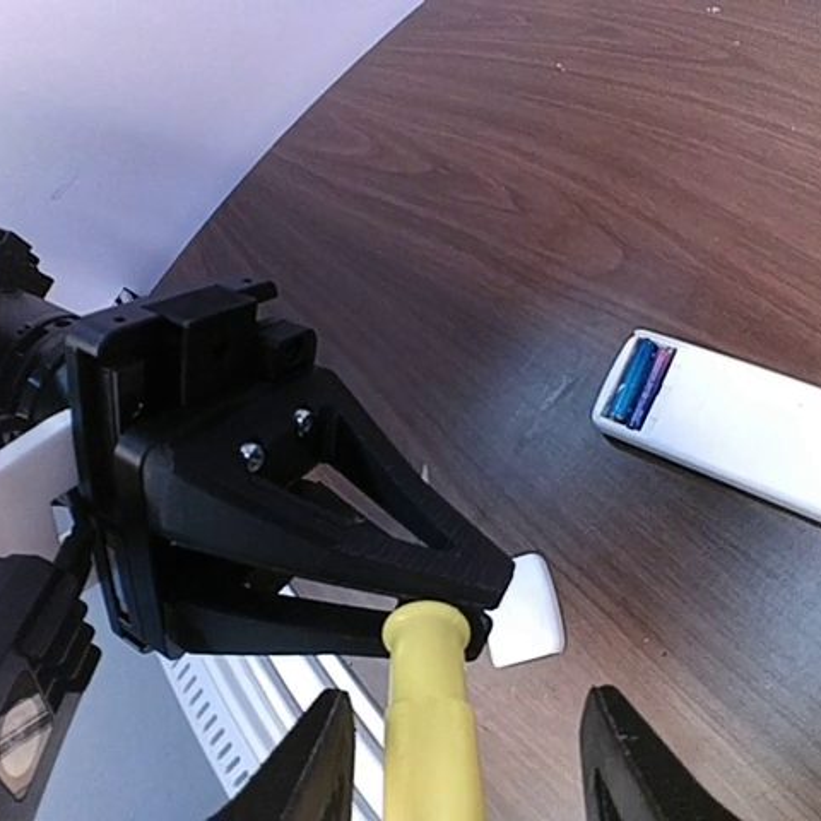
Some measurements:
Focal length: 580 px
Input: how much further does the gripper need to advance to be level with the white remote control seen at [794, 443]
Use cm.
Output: I'd say 13.1 cm.
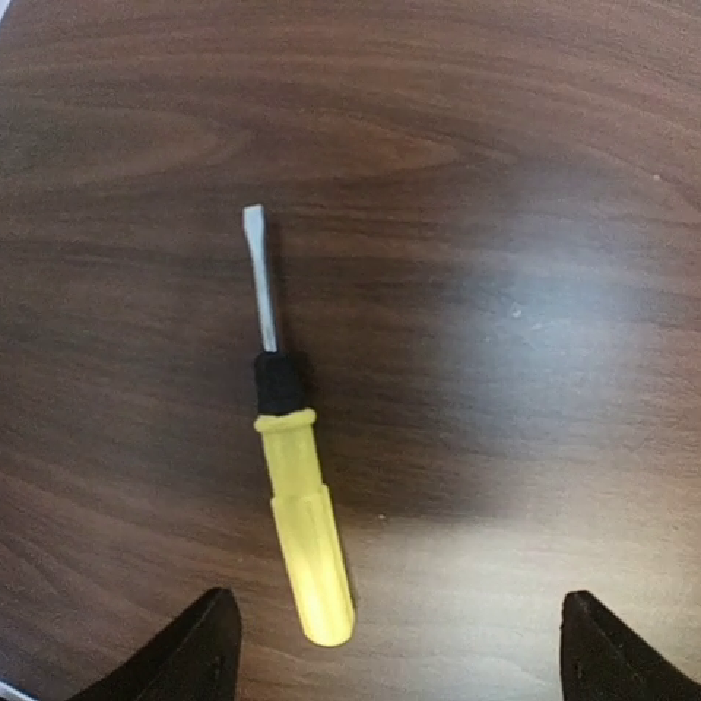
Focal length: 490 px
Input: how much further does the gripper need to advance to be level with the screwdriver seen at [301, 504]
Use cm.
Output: I'd say 5.0 cm.
